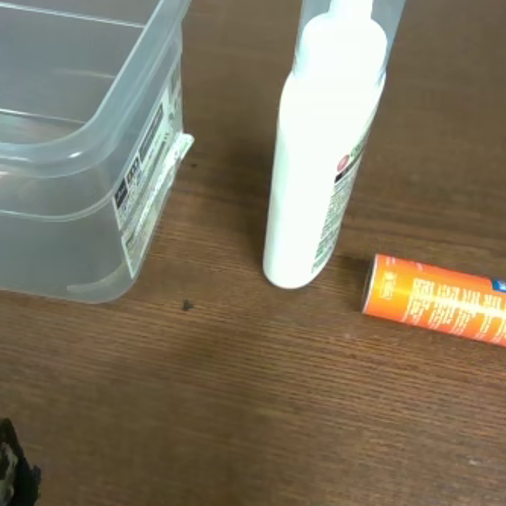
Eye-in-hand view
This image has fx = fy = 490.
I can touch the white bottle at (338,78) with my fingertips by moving 2cm to the right, 6cm up and 9cm forward.
